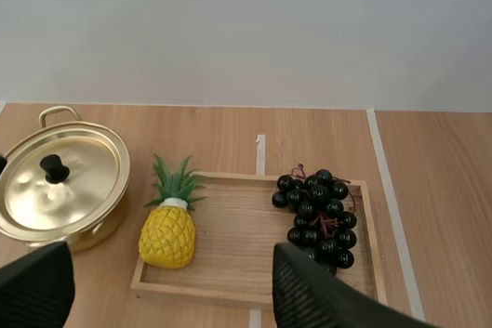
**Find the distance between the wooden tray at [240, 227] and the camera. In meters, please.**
The wooden tray at [240, 227] sits about 0.434 meters away.

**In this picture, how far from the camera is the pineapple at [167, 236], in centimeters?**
Depth: 37.1 centimeters.

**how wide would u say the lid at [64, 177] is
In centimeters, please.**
Looks like 16.5 centimeters.

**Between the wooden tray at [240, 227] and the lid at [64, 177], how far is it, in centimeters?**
Estimated: 21.3 centimeters.

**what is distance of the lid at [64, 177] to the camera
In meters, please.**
The camera is 0.412 meters from the lid at [64, 177].

